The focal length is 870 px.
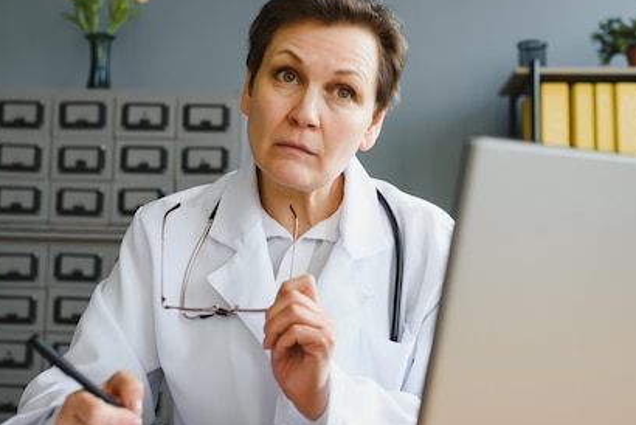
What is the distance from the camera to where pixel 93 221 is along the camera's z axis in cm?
301

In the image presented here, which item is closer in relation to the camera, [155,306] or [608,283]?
[608,283]

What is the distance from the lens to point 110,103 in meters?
3.03

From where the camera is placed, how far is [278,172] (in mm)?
1374

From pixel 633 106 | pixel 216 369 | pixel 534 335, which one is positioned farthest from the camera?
pixel 633 106

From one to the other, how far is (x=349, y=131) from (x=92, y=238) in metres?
1.80

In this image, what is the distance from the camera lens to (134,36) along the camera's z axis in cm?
348

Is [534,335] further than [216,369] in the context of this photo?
No

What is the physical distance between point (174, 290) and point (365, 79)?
0.45 m

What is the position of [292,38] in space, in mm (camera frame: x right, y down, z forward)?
(-40, -278, 1398)

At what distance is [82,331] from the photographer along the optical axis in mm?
1300

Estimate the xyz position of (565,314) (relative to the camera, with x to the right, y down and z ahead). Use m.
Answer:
(0.18, 0.07, 0.63)

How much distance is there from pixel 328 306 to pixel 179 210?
0.99 ft

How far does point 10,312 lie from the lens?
2.99 meters

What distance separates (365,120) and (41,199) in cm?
190

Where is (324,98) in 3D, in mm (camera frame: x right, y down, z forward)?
(11, -181, 1387)

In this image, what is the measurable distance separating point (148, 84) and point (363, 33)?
2.17 m

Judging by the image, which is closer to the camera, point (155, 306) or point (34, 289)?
point (155, 306)

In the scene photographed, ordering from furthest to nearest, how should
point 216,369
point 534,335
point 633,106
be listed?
point 633,106
point 216,369
point 534,335

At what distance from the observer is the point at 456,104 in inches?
133

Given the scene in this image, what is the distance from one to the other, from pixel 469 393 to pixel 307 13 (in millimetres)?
943

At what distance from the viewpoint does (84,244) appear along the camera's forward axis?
9.88 ft

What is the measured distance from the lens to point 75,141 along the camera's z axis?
3.02 m
